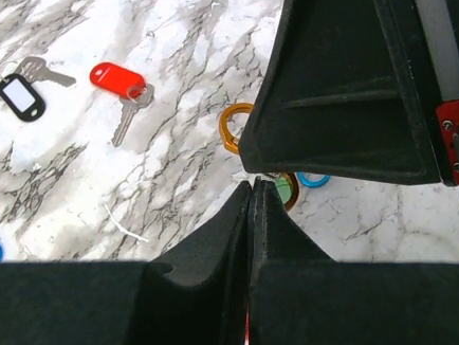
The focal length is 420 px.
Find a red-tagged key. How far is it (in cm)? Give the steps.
Position in the image: (112, 77)
Edge pixels: (112, 93), (122, 68)
Size in the image = sqrt((122 - 112)**2 + (93 - 68)**2) = 27 px
Real size ~ 2.1 cm
Depth = focal length * real size / size in the image = 420 * 2.1 / 27 = 32.7 cm
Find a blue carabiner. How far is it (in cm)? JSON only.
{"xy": [314, 183], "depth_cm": 26.5}
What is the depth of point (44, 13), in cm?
35.5
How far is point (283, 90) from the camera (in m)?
0.134
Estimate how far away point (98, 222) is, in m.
0.272
